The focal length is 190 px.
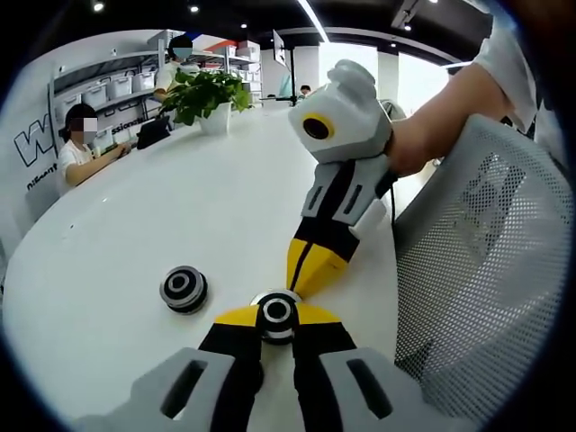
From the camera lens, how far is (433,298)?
0.419ft

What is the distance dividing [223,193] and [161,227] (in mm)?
110

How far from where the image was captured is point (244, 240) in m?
0.205

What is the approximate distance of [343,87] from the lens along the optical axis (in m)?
0.115

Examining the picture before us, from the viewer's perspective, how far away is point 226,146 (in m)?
0.515

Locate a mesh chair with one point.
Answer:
(486, 271)

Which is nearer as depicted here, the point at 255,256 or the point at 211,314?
the point at 211,314

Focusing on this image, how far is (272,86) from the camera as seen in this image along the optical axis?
425.2 cm

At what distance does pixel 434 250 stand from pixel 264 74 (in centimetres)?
566.1

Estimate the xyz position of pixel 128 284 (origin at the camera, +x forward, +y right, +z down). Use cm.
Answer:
(14.7, -17.3, 7.2)

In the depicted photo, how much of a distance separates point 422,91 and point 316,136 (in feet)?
17.404

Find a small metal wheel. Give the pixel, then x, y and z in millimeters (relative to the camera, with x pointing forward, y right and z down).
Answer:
(277,311), at (115, -5, 61)

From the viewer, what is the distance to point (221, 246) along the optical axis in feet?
0.649

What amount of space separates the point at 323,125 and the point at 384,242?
145mm

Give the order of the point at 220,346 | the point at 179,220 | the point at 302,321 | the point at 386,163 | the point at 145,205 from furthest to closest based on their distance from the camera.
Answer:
the point at 145,205 > the point at 179,220 > the point at 386,163 > the point at 302,321 > the point at 220,346

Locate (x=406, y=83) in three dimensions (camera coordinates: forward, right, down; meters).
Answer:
(3.179, 3.076, -3.479)

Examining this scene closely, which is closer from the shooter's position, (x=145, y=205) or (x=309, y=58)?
(x=145, y=205)

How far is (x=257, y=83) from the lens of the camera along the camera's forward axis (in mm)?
3557

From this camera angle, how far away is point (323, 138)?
145 mm
